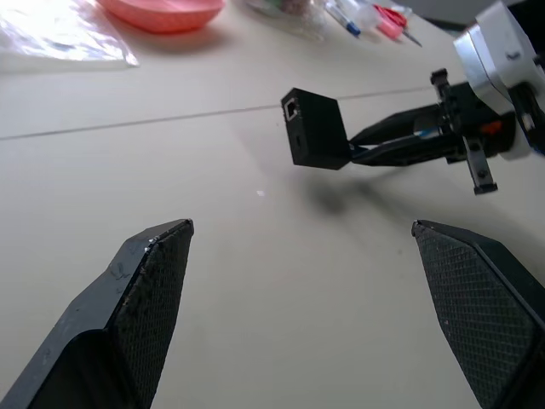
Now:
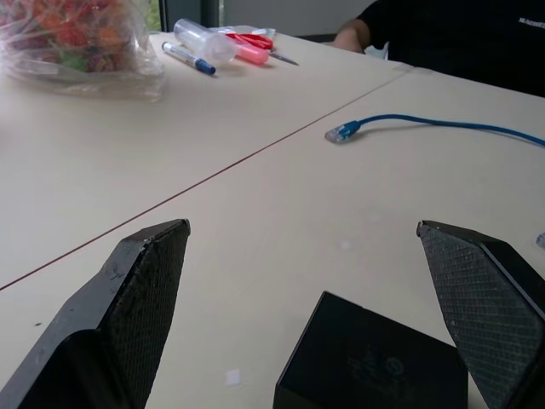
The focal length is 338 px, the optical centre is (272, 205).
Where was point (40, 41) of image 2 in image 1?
out of view
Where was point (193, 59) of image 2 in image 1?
[346, 20]
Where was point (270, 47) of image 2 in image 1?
[403, 25]
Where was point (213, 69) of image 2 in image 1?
[358, 32]
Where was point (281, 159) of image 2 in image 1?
[389, 103]
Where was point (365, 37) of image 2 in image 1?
hidden
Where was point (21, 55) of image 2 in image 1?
out of view
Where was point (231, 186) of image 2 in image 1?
[357, 106]
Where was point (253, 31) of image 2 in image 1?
[393, 7]
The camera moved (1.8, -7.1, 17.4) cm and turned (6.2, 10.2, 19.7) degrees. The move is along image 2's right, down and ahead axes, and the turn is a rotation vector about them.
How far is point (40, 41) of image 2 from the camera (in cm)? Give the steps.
Match in image 1: out of view, so can't triangulate
Estimated depth: about 27.5 cm
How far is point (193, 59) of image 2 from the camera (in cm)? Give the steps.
Match in image 1: (346, 20)
Lens distortion: small
Corrected for the turn = (346, 20) rotated by (-6.2, -10.2, -19.7) degrees = (227, 62)
Parallax in x = 227 - 193 = 34 px
Pixels from centre = 227 - 272 = -45 px
Depth = (focal length * move right - pixels from centre * move ahead) / parallax = (338 * 1.8 - (-45) * 17.4) / 34 = (608.4 - (-783)) / 34 = 1391.4 / 34 = 40.9 cm
